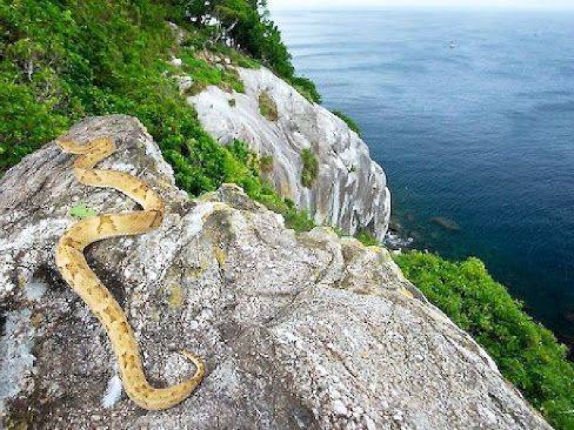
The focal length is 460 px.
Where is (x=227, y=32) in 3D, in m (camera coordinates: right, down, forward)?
(-6.43, -19.66, 48.75)

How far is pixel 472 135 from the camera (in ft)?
240

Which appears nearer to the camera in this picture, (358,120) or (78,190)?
(78,190)

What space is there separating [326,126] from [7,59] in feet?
93.6

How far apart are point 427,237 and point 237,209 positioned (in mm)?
47453

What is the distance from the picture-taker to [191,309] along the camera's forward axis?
757cm

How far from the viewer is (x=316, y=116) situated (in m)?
40.4

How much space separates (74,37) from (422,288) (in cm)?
2102

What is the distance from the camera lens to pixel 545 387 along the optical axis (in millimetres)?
22560

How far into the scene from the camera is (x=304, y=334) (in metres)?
7.16

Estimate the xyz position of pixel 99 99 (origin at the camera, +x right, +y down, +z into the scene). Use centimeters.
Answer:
(-782, -483, 1852)

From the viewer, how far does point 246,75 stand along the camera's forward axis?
124 ft

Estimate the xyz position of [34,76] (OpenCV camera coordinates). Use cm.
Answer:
(-864, -474, 1506)

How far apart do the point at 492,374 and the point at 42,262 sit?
7815 mm

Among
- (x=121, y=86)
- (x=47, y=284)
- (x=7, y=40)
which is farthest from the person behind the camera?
(x=121, y=86)

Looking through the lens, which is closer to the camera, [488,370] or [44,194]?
[488,370]

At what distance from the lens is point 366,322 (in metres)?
7.74

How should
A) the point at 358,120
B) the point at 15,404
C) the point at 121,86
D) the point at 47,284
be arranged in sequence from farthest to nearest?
the point at 358,120 > the point at 121,86 > the point at 47,284 > the point at 15,404

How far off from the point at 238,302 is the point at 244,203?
11.9 ft

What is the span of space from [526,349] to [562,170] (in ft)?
156

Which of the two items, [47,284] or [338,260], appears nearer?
[47,284]

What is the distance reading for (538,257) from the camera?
4905 centimetres

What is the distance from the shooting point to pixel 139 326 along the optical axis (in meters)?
7.24
